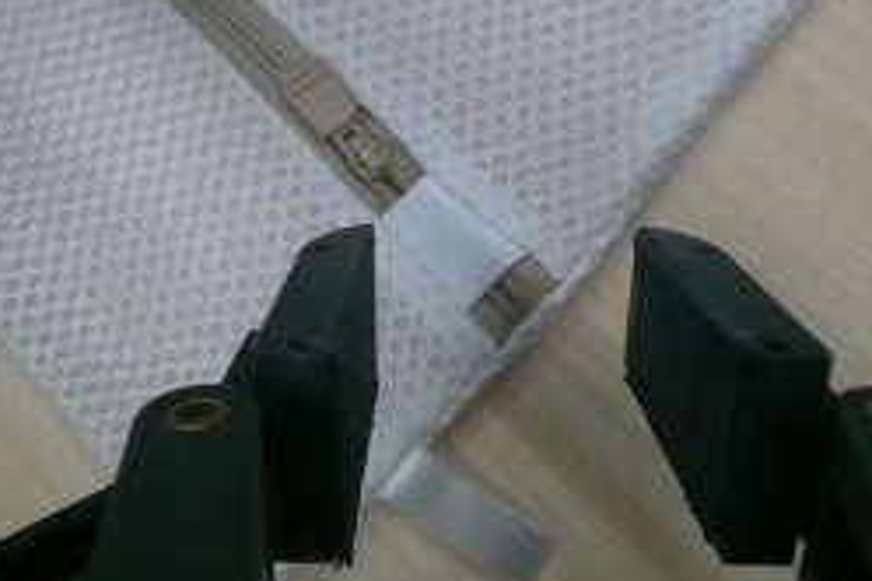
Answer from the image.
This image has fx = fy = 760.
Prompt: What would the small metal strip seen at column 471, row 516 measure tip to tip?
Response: About 3.1 centimeters

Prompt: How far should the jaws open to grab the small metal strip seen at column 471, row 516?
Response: About 1.2 centimeters

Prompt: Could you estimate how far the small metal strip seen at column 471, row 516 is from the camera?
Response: About 14.0 centimeters

